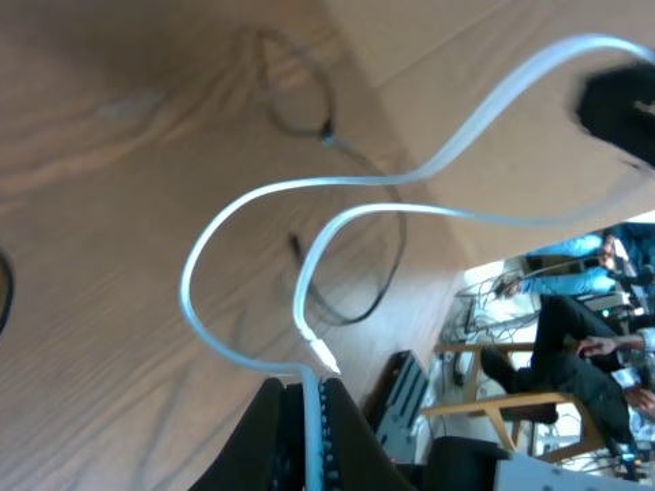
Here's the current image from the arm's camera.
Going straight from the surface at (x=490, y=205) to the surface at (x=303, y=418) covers 84 cm.
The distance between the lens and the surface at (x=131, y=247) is 37 cm.
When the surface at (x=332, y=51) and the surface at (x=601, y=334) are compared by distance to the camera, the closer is the surface at (x=332, y=51).
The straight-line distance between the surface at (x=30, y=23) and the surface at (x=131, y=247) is 21 cm.
